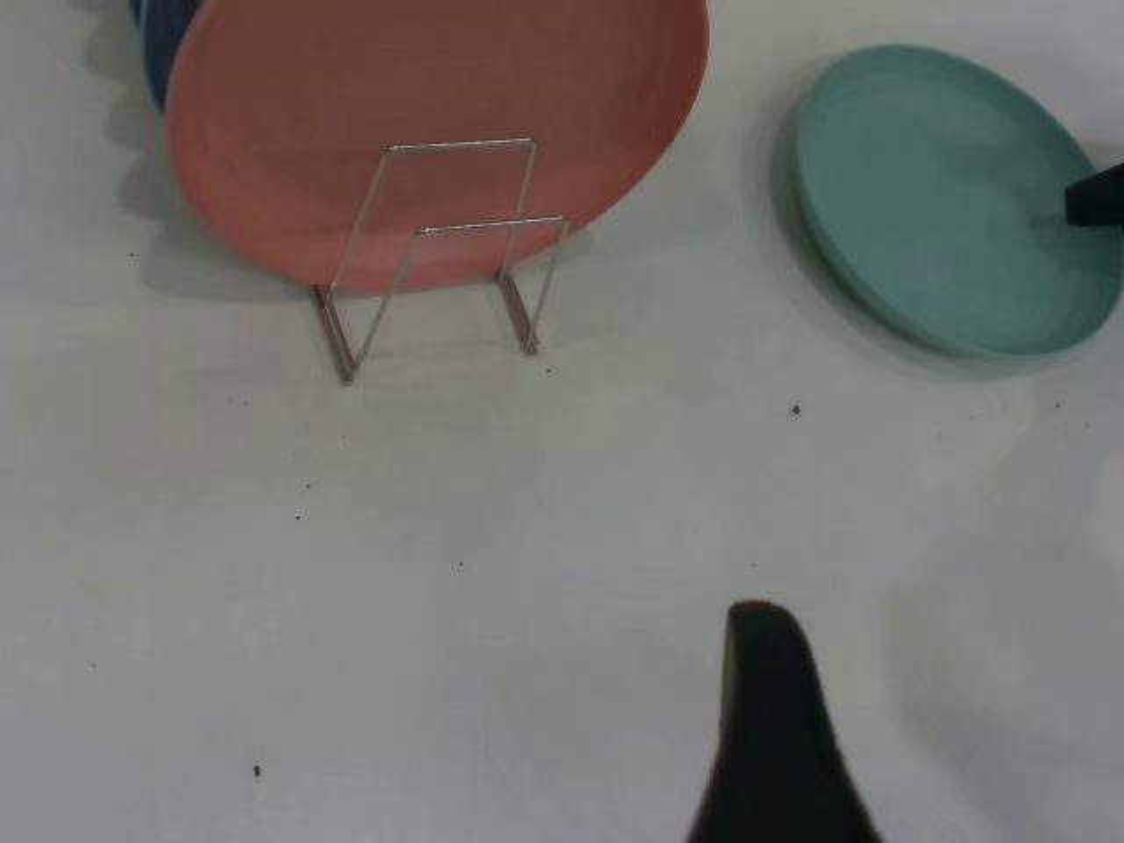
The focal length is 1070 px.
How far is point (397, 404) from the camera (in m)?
0.45
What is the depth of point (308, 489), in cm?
42.0
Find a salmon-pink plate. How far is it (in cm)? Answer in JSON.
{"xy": [294, 92], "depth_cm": 37.7}
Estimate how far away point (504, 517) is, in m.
0.44
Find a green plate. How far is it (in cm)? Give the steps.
Pixel: (935, 174)
Edges: (824, 75), (1086, 337)
Size in the image = sqrt((1086 - 824)**2 + (337 - 75)**2) = 371 px
True size ~ 19.5 cm
Distance = focal length * true size / size in the image = 1070 * 19.5 / 371 = 56.2 cm
